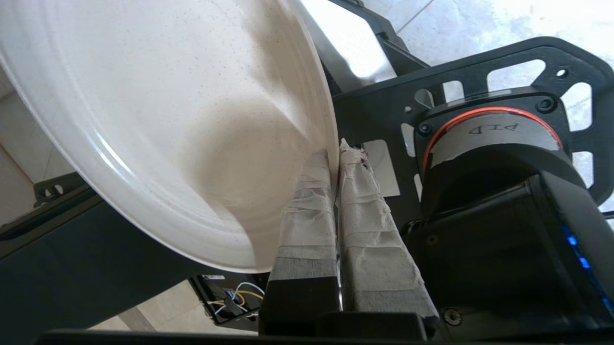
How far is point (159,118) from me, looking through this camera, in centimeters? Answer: 20.6
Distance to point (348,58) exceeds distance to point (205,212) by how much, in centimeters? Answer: 23.8
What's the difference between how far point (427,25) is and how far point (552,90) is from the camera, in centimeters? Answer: 41.1
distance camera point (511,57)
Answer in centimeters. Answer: 20.5
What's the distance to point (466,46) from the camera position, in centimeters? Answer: 60.9
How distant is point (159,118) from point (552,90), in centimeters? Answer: 26.3
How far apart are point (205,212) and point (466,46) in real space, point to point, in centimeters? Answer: 61.5
